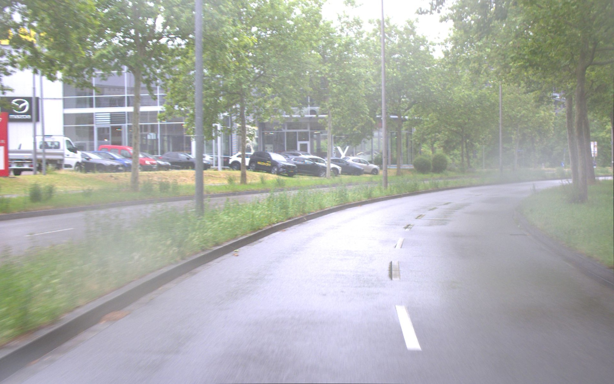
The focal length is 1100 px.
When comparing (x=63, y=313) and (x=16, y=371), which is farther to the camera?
(x=63, y=313)

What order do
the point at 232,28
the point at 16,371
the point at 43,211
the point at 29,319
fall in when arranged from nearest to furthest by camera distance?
the point at 16,371 → the point at 29,319 → the point at 43,211 → the point at 232,28

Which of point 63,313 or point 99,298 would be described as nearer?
point 63,313

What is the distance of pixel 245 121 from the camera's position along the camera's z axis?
64.6 m

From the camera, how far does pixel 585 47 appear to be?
3553cm

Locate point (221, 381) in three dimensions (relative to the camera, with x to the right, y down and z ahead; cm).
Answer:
(-63, 143, 818)

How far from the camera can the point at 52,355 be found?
896cm

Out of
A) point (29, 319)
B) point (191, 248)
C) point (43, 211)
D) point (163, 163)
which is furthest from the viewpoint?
point (163, 163)

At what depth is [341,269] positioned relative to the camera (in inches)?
679

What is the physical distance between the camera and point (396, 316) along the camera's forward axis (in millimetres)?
11772

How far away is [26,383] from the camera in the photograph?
7933 mm

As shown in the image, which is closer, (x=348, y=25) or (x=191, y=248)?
(x=191, y=248)

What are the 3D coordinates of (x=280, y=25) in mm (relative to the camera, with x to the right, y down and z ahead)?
(-1314, -8615, 58537)

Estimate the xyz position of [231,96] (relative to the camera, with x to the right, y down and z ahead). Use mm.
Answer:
(-4151, -5138, 61915)

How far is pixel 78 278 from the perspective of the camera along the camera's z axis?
11.6m

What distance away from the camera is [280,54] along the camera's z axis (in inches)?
2280

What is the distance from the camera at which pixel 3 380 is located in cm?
762

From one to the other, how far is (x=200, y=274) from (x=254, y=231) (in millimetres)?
6370

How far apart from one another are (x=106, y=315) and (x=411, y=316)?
3277mm

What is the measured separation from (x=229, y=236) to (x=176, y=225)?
2.24 metres

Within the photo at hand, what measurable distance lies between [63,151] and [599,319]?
181ft

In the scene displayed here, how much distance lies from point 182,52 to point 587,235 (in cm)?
2946

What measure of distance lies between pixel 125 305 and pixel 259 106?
161ft
